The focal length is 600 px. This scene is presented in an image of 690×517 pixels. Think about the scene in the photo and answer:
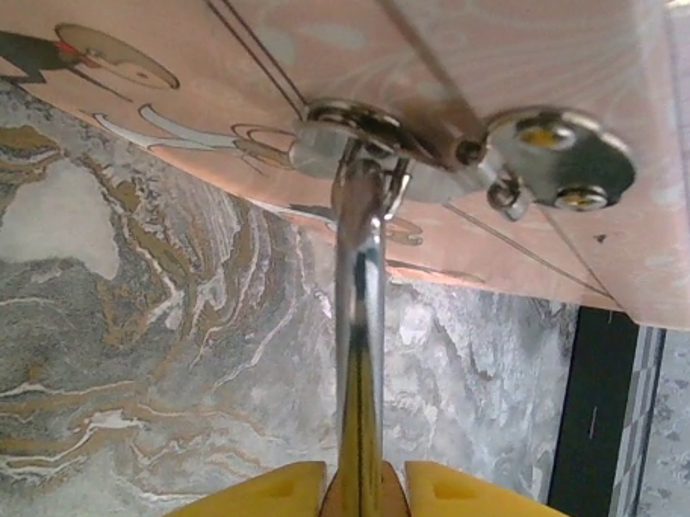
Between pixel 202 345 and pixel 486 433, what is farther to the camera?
pixel 486 433

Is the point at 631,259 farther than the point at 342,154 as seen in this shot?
Yes

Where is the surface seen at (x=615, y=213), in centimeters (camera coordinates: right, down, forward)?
(3.3, -0.5, 7.1)

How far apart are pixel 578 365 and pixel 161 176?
37.1 centimetres

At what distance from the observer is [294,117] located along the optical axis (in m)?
0.067

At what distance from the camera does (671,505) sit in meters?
0.585

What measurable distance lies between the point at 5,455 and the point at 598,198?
93 mm

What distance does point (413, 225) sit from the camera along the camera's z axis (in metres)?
0.107

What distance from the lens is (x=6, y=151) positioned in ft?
0.287

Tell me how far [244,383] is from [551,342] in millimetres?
275

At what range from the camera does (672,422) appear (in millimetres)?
599

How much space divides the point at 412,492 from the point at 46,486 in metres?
0.063

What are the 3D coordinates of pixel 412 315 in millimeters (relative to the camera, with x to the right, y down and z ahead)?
(23, 19, 203)

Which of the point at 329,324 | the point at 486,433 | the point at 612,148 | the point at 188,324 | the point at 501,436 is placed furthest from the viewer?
the point at 501,436

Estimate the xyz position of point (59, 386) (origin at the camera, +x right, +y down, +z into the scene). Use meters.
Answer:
(-0.048, 0.021, 0.099)

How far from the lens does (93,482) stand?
0.347 ft

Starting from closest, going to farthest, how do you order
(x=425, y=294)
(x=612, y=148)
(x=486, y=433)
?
(x=612, y=148) → (x=425, y=294) → (x=486, y=433)

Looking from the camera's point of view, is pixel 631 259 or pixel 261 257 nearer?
pixel 631 259

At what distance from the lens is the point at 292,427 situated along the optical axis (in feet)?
0.504

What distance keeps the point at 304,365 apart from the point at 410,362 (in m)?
0.061

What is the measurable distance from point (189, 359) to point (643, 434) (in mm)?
493

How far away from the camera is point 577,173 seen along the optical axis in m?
0.060

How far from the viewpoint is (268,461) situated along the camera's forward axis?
0.147 m
